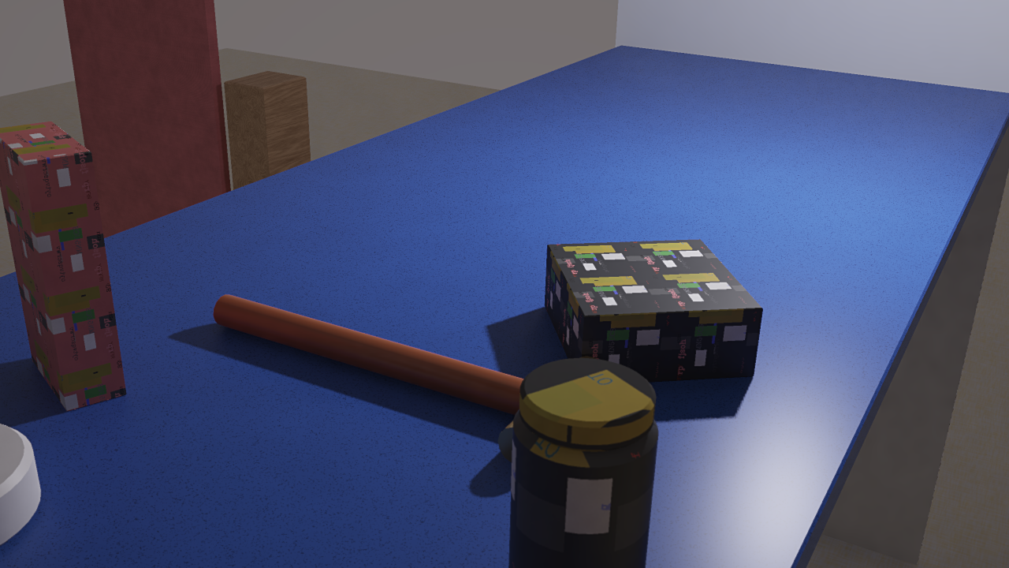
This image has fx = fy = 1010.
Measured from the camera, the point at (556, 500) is 0.443 m away.
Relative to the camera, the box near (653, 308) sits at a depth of 0.718 m.
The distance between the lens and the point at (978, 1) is 1.621 m.
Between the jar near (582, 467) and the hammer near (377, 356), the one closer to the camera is the jar.
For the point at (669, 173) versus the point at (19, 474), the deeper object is the point at (669, 173).
